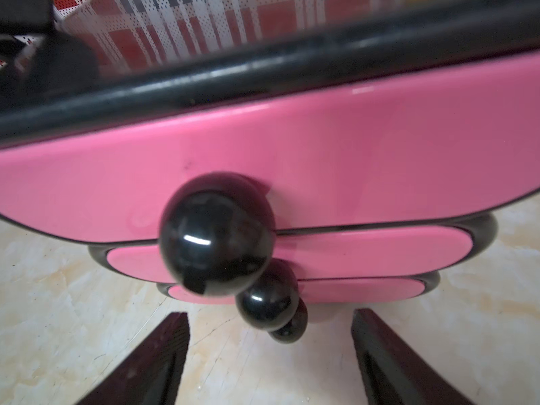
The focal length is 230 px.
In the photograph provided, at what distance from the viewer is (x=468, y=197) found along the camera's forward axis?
6.6 cm

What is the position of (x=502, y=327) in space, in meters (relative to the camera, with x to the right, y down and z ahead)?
(0.163, 0.082, 0.162)

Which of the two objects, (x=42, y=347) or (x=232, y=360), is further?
(x=42, y=347)

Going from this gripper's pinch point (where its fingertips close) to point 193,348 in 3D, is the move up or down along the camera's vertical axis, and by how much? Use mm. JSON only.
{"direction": "down", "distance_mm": 66}

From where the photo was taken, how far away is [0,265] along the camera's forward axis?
289mm

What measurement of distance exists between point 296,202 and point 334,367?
0.503ft

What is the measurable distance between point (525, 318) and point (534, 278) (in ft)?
0.105

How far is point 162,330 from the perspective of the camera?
8.3 cm

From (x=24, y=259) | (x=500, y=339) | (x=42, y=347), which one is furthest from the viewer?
(x=24, y=259)

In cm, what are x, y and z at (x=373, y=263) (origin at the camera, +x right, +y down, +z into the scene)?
(4.5, 2.5, 10.0)

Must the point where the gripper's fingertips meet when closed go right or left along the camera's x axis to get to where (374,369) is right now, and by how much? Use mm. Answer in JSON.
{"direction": "right", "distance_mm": 40}

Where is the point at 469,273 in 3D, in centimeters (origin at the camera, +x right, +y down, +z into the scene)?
(15.9, 5.3, 18.3)

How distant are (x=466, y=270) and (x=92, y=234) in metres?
0.252

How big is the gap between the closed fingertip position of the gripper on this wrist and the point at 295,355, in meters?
0.102

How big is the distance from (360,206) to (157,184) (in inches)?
2.43

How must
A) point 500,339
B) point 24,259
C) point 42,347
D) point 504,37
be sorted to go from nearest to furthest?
point 504,37 < point 500,339 < point 42,347 < point 24,259

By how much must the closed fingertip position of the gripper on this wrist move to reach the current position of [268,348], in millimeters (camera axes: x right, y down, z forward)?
(-1, 59, 86)

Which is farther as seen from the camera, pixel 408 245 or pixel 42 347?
pixel 42 347

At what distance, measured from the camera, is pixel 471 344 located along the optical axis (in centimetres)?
16.1

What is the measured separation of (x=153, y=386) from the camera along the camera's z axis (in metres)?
0.074

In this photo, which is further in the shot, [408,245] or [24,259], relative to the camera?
[24,259]

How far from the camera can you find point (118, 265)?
11.2 centimetres

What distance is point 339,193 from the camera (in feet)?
0.219

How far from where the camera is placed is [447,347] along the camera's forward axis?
162mm

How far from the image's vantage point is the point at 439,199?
6.7 cm

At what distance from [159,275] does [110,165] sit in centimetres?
7.7

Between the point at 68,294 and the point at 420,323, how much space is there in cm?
34.1
